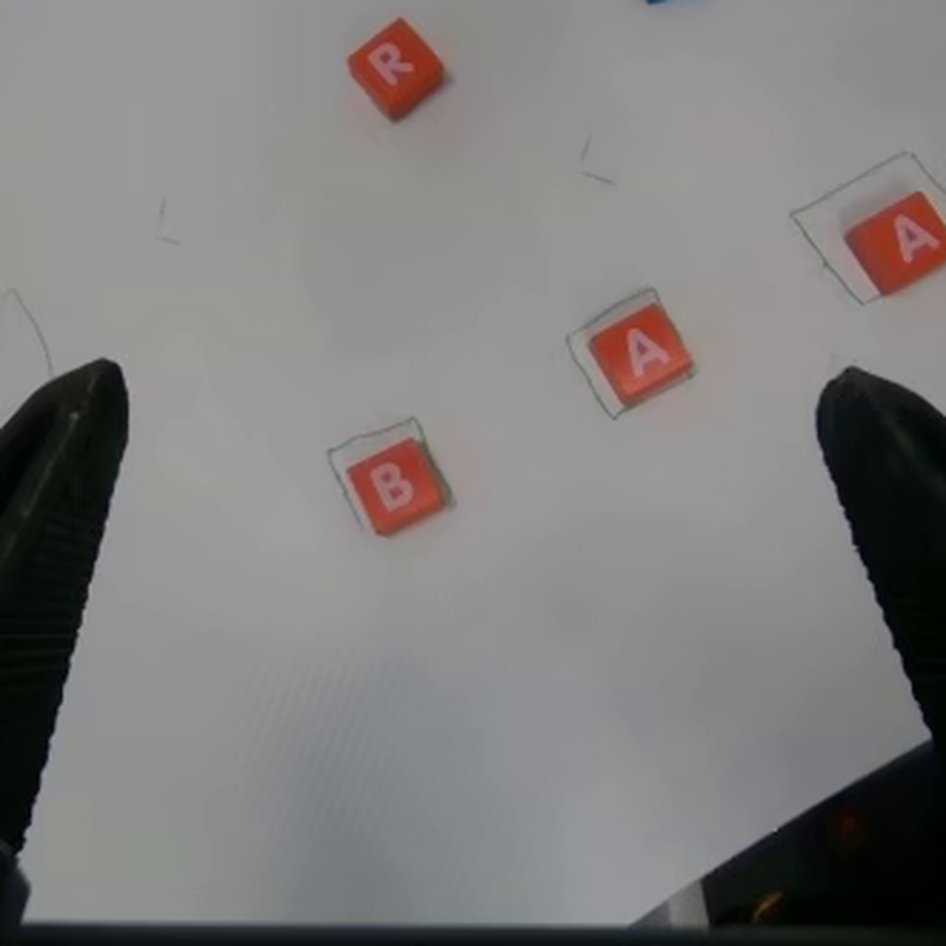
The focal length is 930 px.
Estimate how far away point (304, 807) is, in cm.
36.6
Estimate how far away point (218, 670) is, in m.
0.377
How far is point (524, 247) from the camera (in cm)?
39.0
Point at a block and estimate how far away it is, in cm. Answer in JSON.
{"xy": [395, 64], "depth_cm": 38.8}
